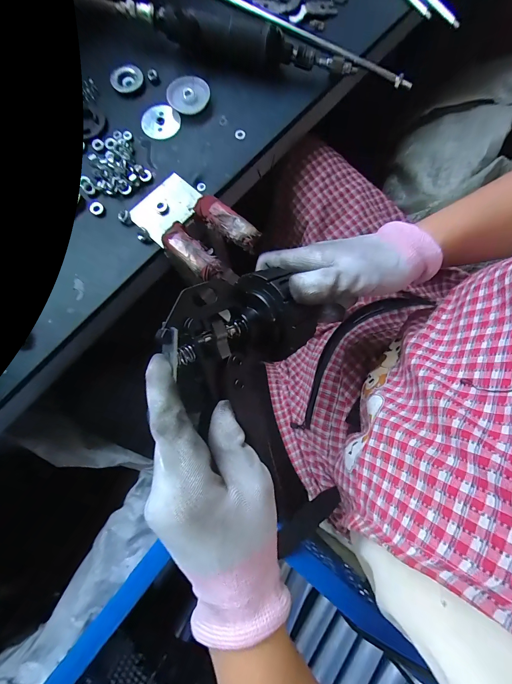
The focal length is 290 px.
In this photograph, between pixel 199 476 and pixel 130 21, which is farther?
pixel 130 21

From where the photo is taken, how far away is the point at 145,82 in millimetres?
357

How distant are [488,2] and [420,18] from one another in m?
0.122

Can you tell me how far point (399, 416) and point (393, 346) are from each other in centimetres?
9.9

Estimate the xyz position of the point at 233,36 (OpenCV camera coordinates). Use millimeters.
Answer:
(-26, -358, 335)

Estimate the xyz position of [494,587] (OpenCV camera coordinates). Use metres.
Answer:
(0.093, 0.096, 0.112)

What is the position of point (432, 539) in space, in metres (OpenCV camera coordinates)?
(0.084, 0.094, 0.136)

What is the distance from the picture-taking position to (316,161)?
0.394m

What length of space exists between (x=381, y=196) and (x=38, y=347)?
460 mm

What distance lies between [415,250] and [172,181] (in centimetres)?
26.5

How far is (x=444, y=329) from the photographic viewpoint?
0.211 metres

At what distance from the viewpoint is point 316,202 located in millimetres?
387

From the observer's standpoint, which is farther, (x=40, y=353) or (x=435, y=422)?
(x=40, y=353)

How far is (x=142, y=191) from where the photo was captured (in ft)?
1.067

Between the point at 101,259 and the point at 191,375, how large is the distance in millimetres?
208

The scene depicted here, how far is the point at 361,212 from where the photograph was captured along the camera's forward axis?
0.385 metres

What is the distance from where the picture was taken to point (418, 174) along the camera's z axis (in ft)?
1.555

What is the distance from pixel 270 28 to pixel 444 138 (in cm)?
31.3

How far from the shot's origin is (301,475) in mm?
353

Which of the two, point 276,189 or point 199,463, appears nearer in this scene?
point 199,463

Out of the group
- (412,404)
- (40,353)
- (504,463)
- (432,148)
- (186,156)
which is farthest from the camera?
(432,148)

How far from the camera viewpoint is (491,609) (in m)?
0.106

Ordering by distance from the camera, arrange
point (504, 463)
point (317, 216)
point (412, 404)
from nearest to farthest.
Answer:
1. point (504, 463)
2. point (412, 404)
3. point (317, 216)
